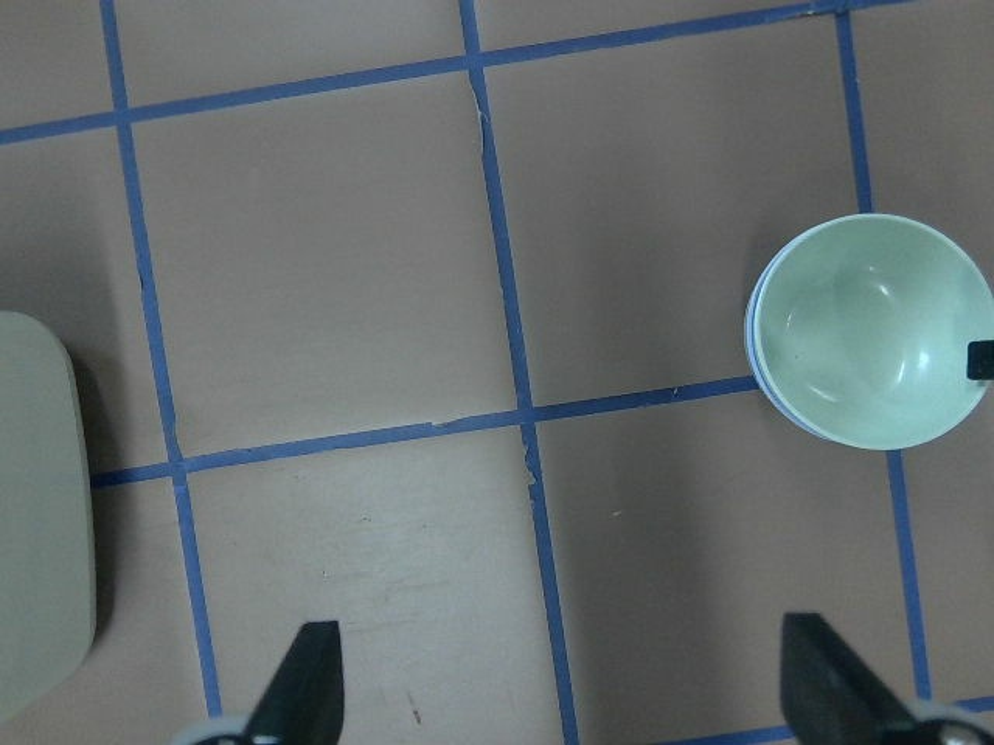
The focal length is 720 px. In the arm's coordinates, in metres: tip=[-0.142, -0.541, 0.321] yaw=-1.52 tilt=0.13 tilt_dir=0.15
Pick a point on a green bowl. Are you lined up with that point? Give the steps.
Green bowl: at (867, 311)
Where the gripper would land: (531, 468)
Gap right in the picture ≈ 0.219 m
Gap up in the picture ≈ 0.099 m
Picture right, in the arm's axes = (cos(yaw), sin(yaw)) = (cos(-1.52), sin(-1.52)) = (0.051, -0.999)
Picture up, in the arm's axes = (-sin(yaw), cos(yaw)) = (0.999, 0.051)
Move = gap right · picture right + gap up · picture up = 0.219 · (0.051, -0.999) + 0.099 · (0.999, 0.051) = (0.110, -0.214) m
Goal = tip + move = (-0.142, -0.541) + (0.110, -0.214) = (-0.032, -0.755) m
Distance to move = √(0.110² + (-0.214)²) = 0.241 m
Lined up (within 0.02 m)? 0.241 ≥ 0.02, so no
